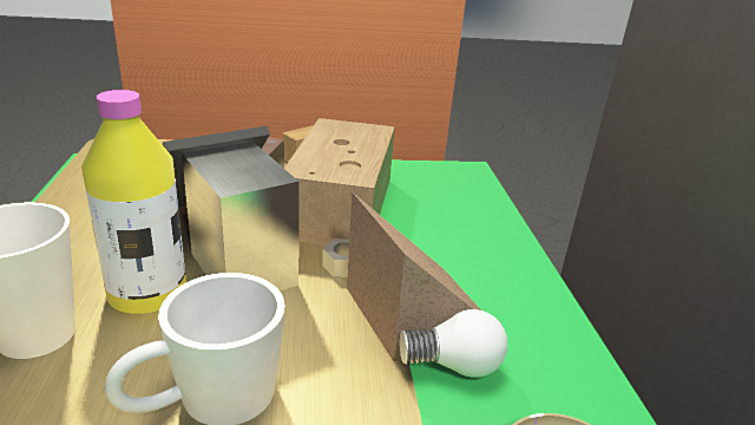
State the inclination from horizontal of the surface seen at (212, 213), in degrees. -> About 90 deg.
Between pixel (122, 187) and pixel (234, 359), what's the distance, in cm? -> About 17.0 centimetres.
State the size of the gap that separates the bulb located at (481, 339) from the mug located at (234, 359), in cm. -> About 9.2 centimetres.
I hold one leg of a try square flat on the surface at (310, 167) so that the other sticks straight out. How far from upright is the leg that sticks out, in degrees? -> About 0 deg.
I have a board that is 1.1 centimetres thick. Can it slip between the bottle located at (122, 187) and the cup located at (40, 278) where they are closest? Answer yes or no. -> Yes.
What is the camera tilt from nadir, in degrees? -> About 61 deg.
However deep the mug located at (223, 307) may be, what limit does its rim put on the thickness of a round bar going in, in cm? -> About 7.2 centimetres.
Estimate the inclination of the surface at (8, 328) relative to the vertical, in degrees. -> About 7 deg.
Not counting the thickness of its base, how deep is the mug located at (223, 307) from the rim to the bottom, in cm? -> About 7.0 centimetres.
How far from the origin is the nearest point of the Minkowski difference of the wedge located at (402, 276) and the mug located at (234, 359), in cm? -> About 8.7 centimetres.
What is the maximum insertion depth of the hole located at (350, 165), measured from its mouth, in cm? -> About 0.4 centimetres.
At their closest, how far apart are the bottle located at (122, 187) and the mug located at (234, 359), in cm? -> About 7.8 centimetres.
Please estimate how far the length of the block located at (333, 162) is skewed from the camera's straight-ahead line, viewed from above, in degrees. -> About 6 deg.
